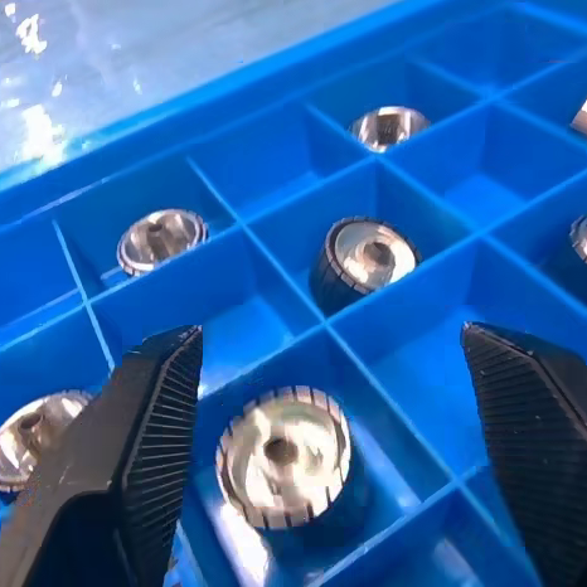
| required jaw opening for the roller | 4 cm |
